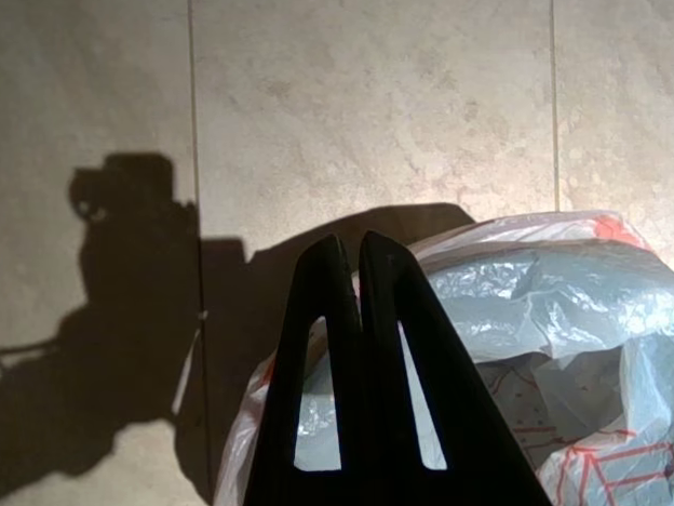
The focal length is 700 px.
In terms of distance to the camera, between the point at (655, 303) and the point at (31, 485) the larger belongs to the point at (31, 485).
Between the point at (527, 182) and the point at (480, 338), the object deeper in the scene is the point at (527, 182).
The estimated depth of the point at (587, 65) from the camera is 61.7 cm.
